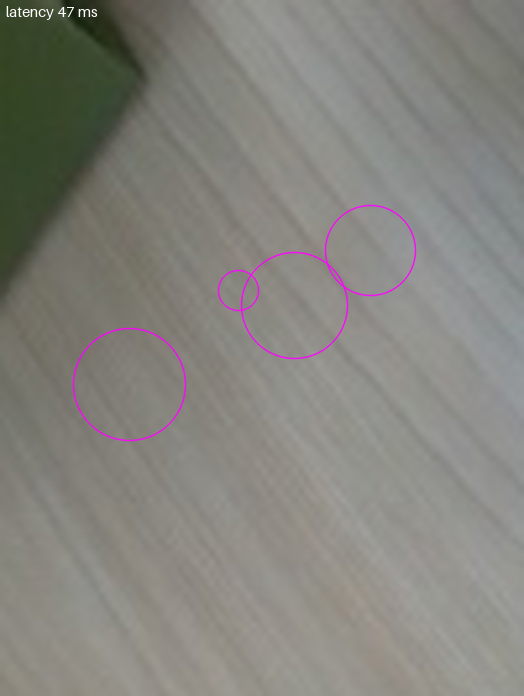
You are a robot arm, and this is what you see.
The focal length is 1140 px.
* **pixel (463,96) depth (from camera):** 17.8 cm
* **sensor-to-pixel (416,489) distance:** 19.7 cm
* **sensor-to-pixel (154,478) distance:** 23.0 cm
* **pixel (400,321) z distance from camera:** 19.1 cm
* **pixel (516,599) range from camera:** 19.1 cm
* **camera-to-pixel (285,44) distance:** 19.3 cm
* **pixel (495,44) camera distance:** 17.4 cm
